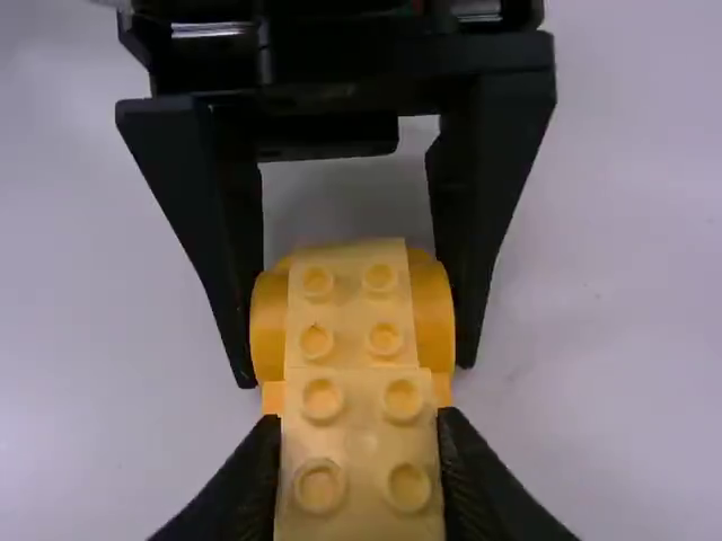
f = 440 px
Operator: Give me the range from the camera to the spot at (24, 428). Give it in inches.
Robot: 5.5 inches
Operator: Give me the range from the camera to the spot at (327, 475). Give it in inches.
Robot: 3.2 inches
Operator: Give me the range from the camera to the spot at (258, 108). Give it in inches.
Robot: 4.2 inches
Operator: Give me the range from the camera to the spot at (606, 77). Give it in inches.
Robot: 8.2 inches
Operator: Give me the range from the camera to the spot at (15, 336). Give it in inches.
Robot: 6.2 inches
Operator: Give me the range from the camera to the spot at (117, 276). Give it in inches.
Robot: 6.6 inches
